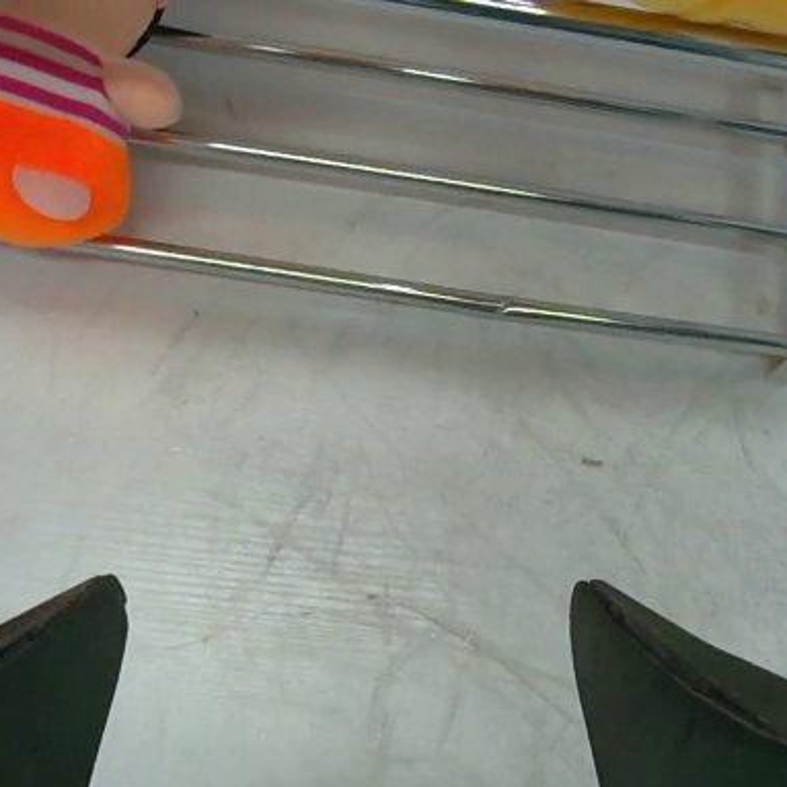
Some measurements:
By how much, and which way, is the toy at <27, 97> off to the side of the gripper? No need to be exact.
Answer: Around 130 millimetres to the left.
Project the fingertip-to-toy at <27, 97> vector onto the approach axis: how long is it? No need to be exact.
Answer: Around 224 millimetres forward.
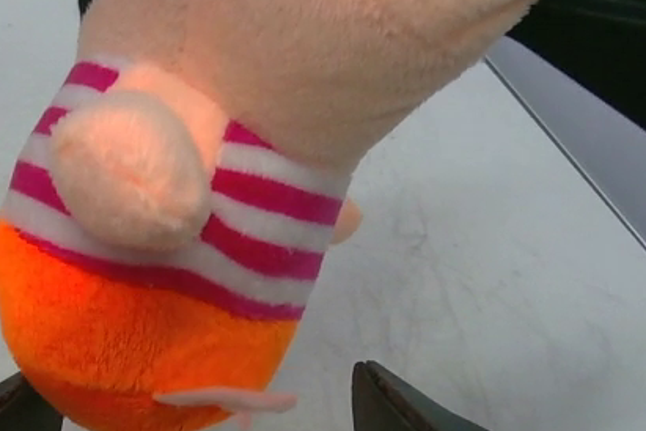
By how much, and which way, is the toy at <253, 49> off to the side of the gripper? No need to be exact.
Answer: Around 9 millimetres to the right.
Project the fingertip-to-toy vector onto the approach axis: how long is it? No need to be exact.
Answer: Around 14 millimetres forward.
